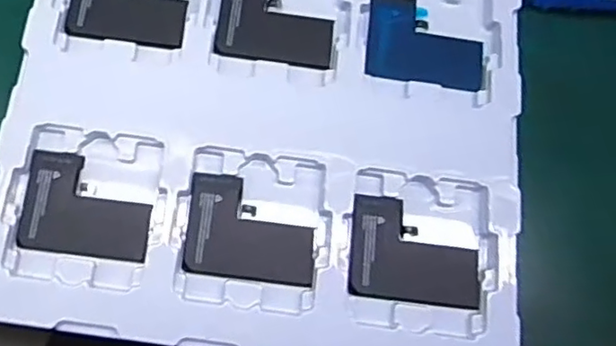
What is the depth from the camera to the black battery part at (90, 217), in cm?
35.8
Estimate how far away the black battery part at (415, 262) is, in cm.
35.8
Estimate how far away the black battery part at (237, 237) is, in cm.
35.9
